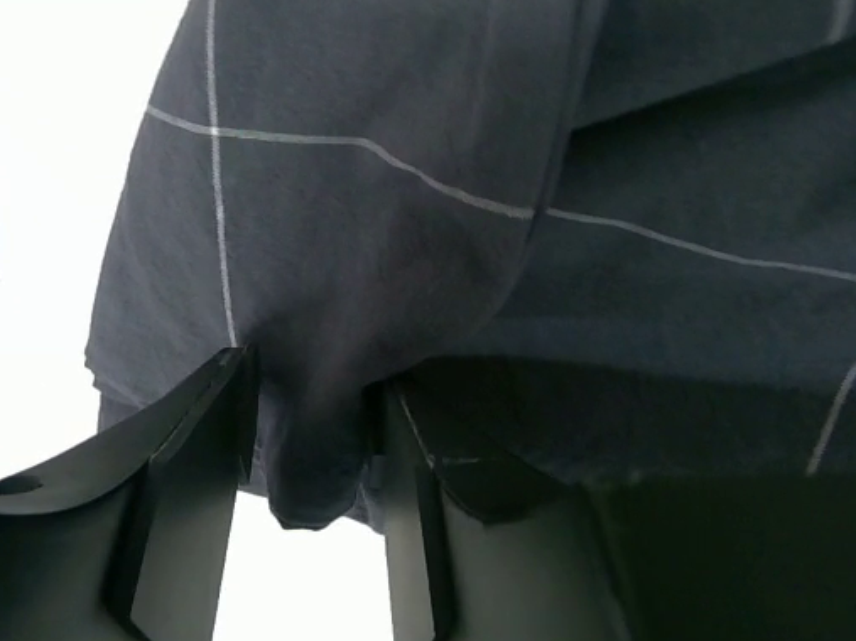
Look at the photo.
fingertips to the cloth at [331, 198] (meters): 0.04
